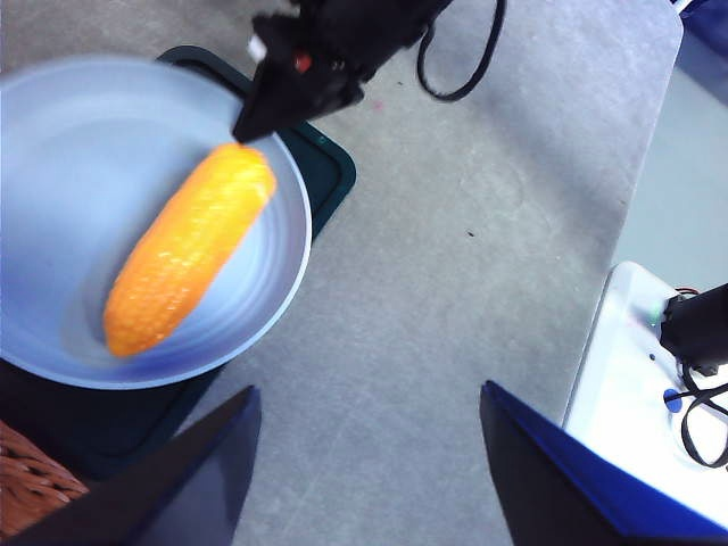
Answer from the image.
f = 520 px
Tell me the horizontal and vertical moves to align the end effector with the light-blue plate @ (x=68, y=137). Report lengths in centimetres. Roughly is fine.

Slide 19 centimeters to the left and 4 centimeters up.

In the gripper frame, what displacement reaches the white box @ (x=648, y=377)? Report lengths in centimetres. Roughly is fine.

In the gripper's own frame, the offset from the fingertips to the white box @ (x=648, y=377) is 23 centimeters to the right, 16 centimeters down and 27 centimeters forward.

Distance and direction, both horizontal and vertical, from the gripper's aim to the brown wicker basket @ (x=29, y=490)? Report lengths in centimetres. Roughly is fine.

Just 14 centimeters to the left and 9 centimeters down.

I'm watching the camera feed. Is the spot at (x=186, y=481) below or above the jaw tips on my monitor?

In the photo, the spot at (x=186, y=481) is below the jaw tips.

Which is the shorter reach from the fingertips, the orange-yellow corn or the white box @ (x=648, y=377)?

The orange-yellow corn is the closer one.

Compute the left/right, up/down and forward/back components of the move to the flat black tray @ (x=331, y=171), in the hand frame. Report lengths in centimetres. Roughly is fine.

Roughly 3 centimeters to the left, 1 centimeter up and 29 centimeters forward.

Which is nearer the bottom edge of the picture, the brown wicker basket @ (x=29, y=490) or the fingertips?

The brown wicker basket @ (x=29, y=490) is closer to the bottom edge than the fingertips.

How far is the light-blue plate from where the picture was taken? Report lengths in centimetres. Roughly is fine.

About 32 centimeters from the camera.

